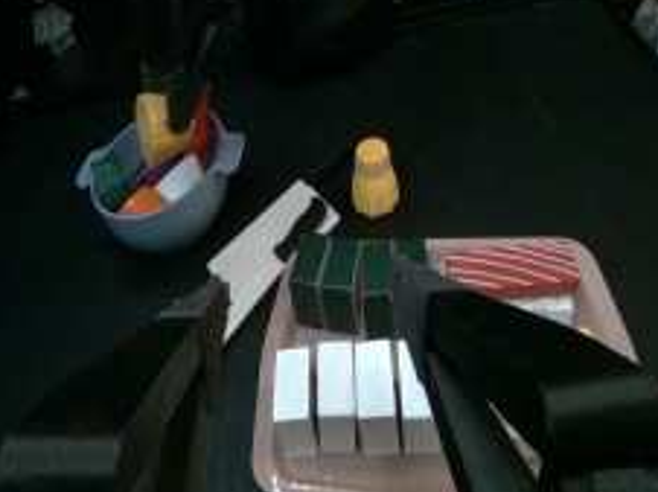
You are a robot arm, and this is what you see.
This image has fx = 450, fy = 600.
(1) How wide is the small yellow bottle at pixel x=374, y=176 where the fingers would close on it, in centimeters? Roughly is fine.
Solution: Around 4 cm, I'd say.
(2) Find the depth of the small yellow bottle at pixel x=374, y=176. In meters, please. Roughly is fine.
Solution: About 0.37 m from the camera.
